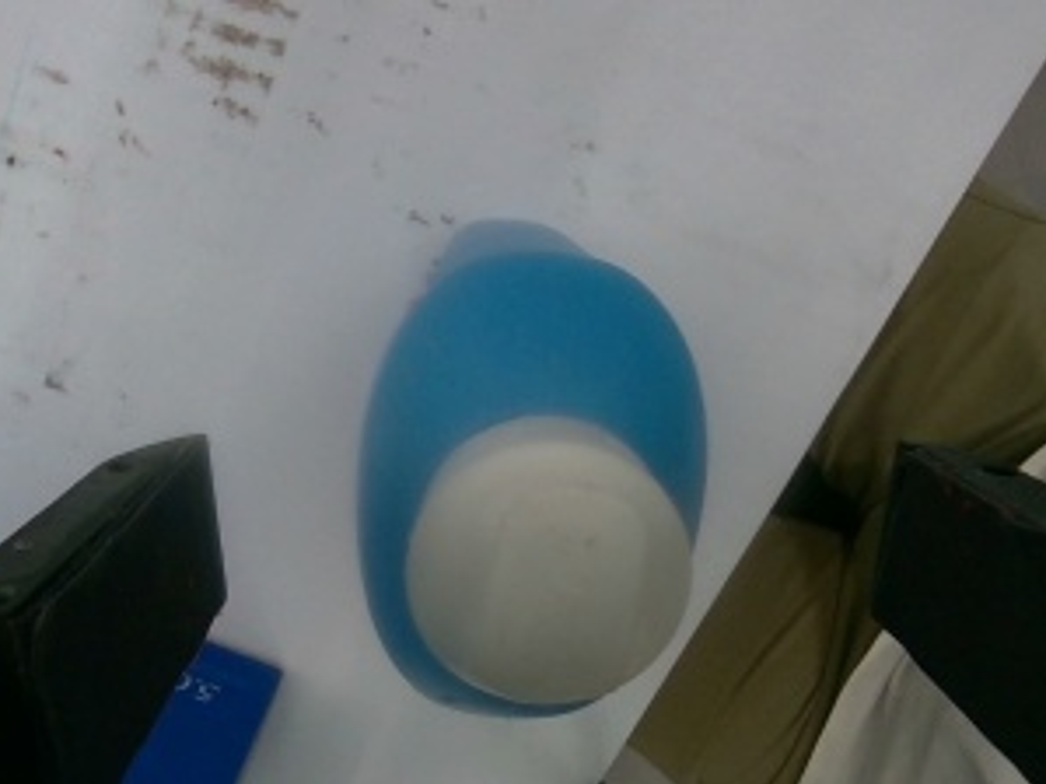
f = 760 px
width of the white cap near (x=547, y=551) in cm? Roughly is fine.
3 centimetres.
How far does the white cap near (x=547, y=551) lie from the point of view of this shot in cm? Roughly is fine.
8 centimetres.
